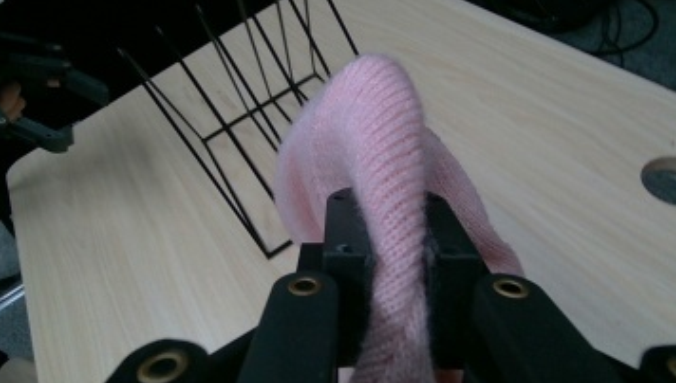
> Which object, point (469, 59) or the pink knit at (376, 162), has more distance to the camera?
Point (469, 59).
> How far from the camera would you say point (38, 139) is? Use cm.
35.9 centimeters from the camera.
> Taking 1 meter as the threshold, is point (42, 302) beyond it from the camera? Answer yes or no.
No.
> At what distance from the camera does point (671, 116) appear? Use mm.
About 348 millimeters from the camera.
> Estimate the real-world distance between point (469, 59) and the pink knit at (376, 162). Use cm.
Close to 40.3 centimeters.
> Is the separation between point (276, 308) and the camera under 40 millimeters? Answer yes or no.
No.
